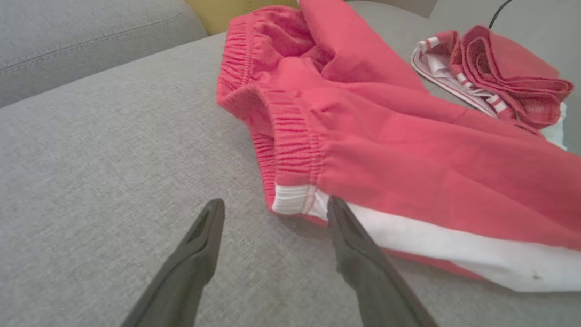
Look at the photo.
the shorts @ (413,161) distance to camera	12.7 cm
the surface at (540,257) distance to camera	13.3 cm
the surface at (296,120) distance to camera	11.3 cm
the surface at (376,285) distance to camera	6.9 cm
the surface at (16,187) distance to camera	12.6 cm
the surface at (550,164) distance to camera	14.0 cm
